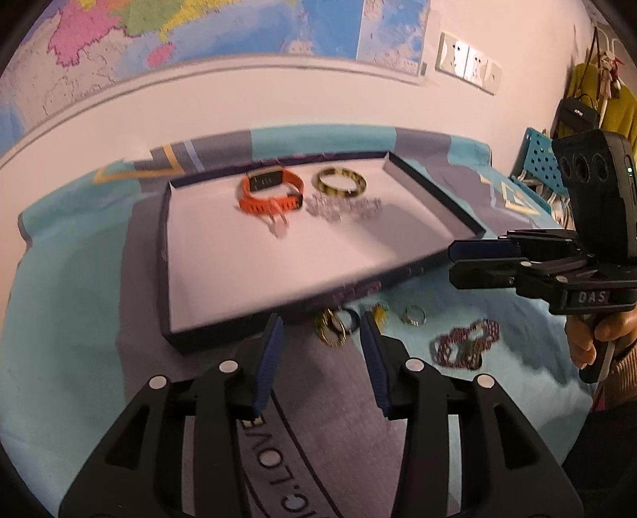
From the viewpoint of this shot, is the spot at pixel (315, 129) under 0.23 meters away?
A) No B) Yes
A
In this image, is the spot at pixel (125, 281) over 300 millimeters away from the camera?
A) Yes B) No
B
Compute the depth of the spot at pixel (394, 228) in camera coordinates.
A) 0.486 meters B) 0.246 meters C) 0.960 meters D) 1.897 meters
B
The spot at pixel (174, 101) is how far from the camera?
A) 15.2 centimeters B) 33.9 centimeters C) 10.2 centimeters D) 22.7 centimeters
D
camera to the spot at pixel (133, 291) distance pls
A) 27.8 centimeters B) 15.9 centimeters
B
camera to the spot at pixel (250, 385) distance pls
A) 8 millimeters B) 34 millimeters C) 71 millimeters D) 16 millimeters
C
